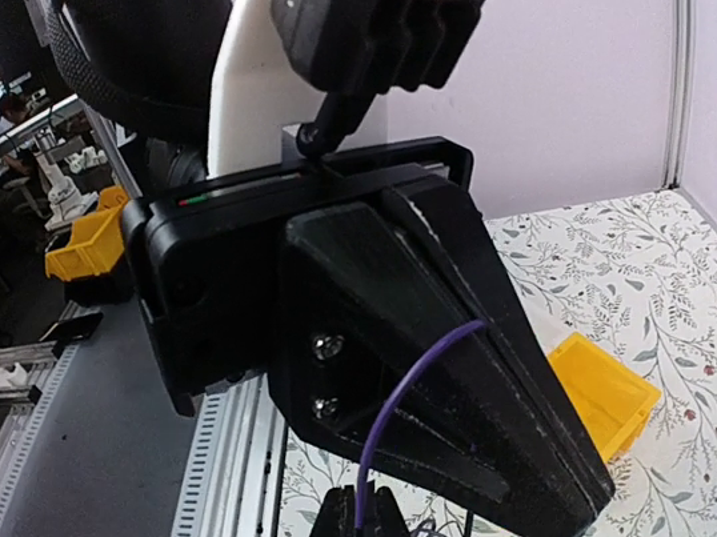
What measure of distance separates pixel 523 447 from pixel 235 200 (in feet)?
0.237

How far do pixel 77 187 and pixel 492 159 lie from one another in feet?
3.981

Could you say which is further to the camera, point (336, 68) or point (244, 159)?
point (244, 159)

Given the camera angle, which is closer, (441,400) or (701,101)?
(441,400)

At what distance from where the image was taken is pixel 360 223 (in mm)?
90

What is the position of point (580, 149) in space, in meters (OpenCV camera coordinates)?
(0.403, -0.216, 0.741)

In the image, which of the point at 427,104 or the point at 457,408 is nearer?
the point at 457,408

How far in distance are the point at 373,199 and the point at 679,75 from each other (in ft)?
2.745

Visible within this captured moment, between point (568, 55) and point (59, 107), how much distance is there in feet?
3.143

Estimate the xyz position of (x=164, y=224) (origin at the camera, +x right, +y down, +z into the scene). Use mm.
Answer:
(-37, -9, 82)

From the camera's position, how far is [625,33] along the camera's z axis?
0.600 metres

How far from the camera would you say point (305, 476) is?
47.3 centimetres

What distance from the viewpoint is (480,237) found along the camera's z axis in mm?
97

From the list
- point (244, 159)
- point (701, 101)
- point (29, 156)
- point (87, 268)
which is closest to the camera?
point (244, 159)

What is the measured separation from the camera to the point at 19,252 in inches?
127.17

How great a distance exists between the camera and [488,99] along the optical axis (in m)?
0.693

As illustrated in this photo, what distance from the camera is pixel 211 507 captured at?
1.507 feet

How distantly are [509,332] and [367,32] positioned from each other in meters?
0.060

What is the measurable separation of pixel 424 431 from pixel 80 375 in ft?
2.616

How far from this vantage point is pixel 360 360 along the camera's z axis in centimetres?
10.0

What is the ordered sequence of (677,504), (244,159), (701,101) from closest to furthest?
(244,159), (677,504), (701,101)

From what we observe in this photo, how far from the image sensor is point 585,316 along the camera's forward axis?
55.4cm

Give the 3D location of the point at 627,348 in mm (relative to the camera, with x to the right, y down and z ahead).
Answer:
(338, 100, 498)
